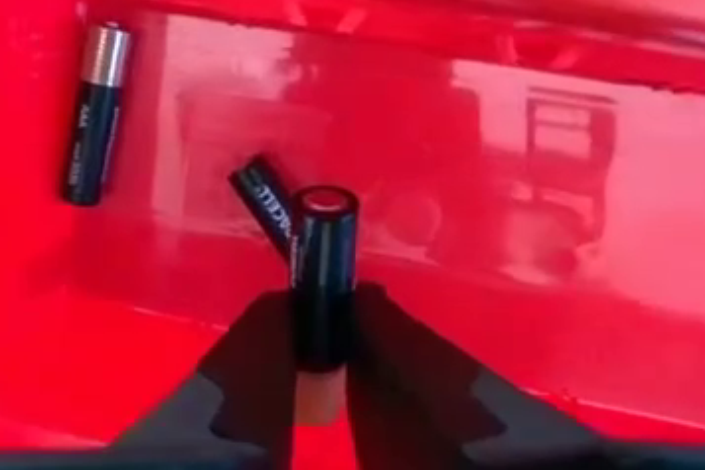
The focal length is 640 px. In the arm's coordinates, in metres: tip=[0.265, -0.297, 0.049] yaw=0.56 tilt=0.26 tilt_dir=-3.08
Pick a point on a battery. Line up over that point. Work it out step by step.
Battery: at (95, 115)
Spot straight below the gripper: (349, 243)
Error right in the image: about -0.061 m
Error up in the image: about 0.031 m
Image right, in the arm's axes = (cos(yaw), sin(yaw)) = (cos(0.56), sin(0.56)) = (0.847, 0.531)
Image up, in the arm's axes = (-sin(yaw), cos(yaw)) = (-0.531, 0.847)
Move = error right * image right + error up * image up = -0.061 * (0.847, 0.531) + 0.031 * (-0.531, 0.847) = (-0.068, -0.006) m
Target = tip + move = (0.265, -0.297) + (-0.068, -0.006) = (0.197, -0.303) m
Distance to move = sqrt((-0.068)^2 + (-0.006)^2) = 0.068 m
Lined up before the move (within 0.02 m)? 0.068 >= 0.02, so no
